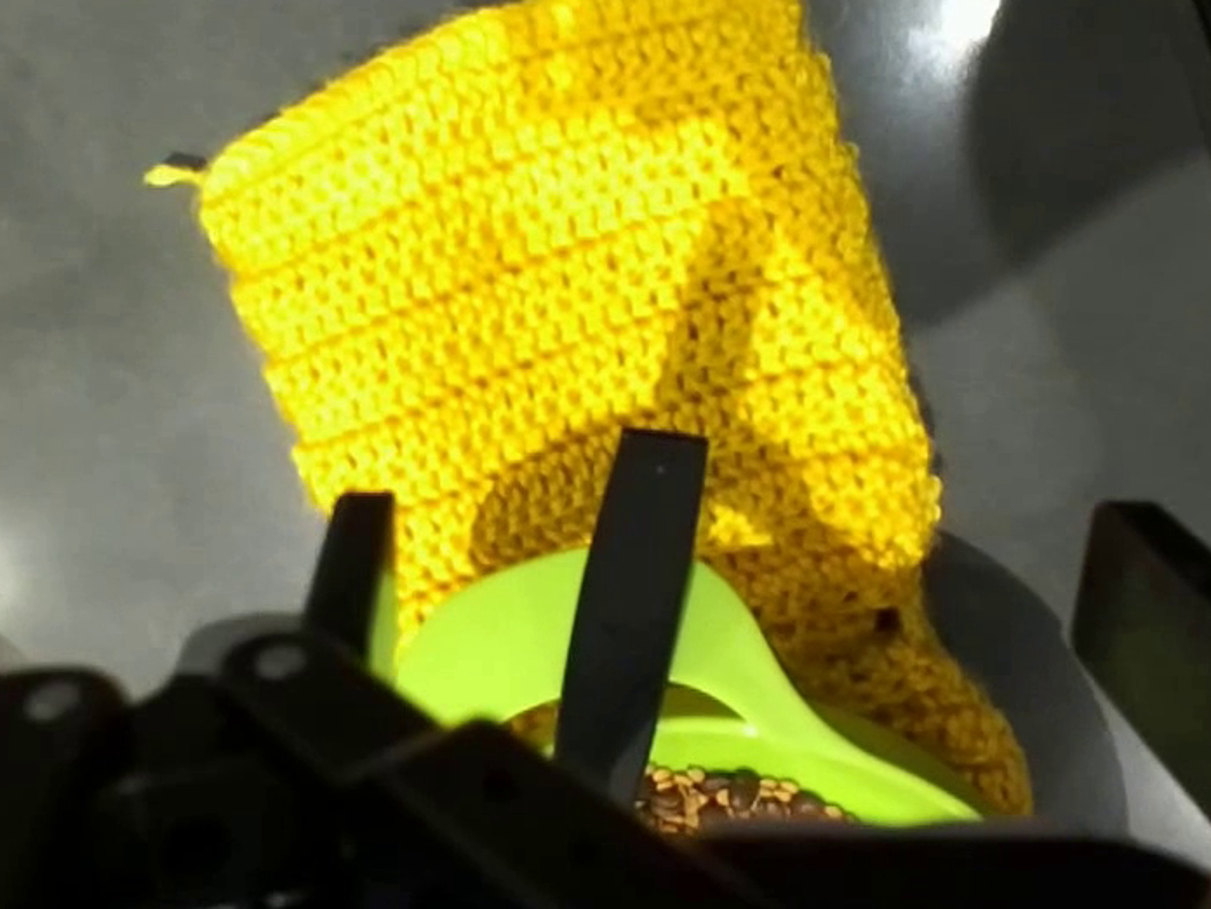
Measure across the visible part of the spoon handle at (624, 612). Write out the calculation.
Actual size ≈ 2.1 cm
Edges: (576, 602), (679, 625)
Apparent size = sqrt((679 - 576)^2 + (625 - 602)^2) = 106 px
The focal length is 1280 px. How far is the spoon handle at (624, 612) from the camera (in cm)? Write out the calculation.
Depth = focal length * actual size / apparent size = 1280 * 2.1 / 106 = 25.4 cm
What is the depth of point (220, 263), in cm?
35.7
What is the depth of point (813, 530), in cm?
33.6
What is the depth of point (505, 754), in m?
0.094
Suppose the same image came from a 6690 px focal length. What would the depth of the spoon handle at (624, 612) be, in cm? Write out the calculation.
Depth = focal length * actual size / apparent size = 6690 * 2.1 / 106 = 132.5 cm
